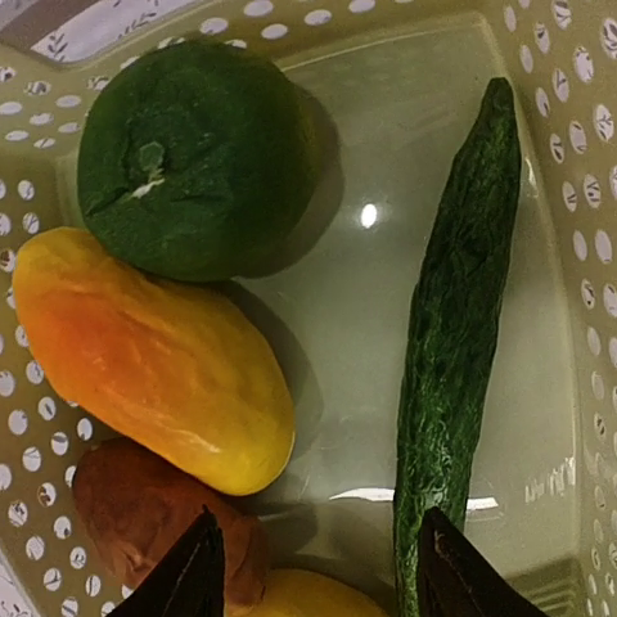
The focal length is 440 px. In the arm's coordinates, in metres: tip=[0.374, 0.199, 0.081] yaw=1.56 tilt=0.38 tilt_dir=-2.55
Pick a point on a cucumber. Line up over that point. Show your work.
Cucumber: at (460, 286)
Where the gripper would land: (356, 425)
Offset right in the picture ≈ 0.032 m
Offset up in the picture ≈ 0.053 m
Picture right, in the arm's axes = (cos(yaw), sin(yaw)) = (cos(1.56), sin(1.56)) = (0.011, 1.000)
Picture up, in the arm's axes = (-sin(yaw), cos(yaw)) = (-1.000, 0.011)
Move = offset right · picture right + offset up · picture up = 0.032 · (0.011, 1.000) + 0.053 · (-1.000, 0.011) = (-0.053, 0.033) m
Target = tip + move = (0.374, 0.199) + (-0.053, 0.033) = (0.321, 0.232) m
Distance to move = √((-0.053)² + 0.033²) = 0.062 m
Lined up to begin with (within 0.02 m)? 0.062 ≥ 0.02, so no
